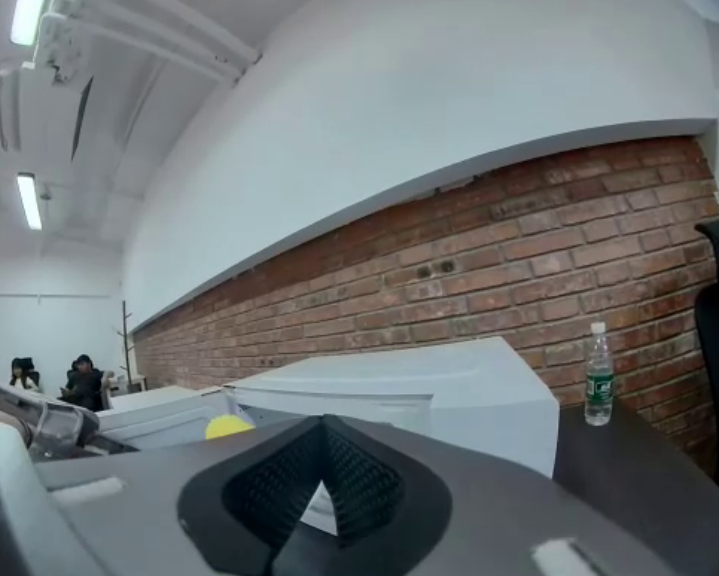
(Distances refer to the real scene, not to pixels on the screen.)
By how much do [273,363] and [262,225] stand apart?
24.15 inches

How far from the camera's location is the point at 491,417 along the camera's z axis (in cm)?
13.9

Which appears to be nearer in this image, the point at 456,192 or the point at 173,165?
the point at 456,192

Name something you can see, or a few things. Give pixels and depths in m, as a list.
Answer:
- microwave [447, 384]: 0.202 m

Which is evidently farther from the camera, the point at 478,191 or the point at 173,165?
the point at 173,165

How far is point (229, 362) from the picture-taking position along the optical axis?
1109 mm

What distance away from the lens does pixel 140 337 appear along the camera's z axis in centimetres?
222.9

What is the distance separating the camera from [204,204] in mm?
1090

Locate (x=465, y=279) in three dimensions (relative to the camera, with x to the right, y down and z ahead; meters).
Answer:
(0.301, -0.028, 0.624)

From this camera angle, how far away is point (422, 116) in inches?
22.19

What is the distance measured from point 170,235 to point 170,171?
2.415ft

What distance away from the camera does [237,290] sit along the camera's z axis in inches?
43.17

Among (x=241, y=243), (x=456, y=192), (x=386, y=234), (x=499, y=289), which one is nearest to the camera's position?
(x=499, y=289)

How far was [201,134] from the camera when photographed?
1.238m

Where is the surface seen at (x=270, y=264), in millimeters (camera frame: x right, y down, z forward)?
(-407, -114, 982)

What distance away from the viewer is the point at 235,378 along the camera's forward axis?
1078 millimetres

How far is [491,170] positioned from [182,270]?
166.0 centimetres

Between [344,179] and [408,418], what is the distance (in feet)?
2.192
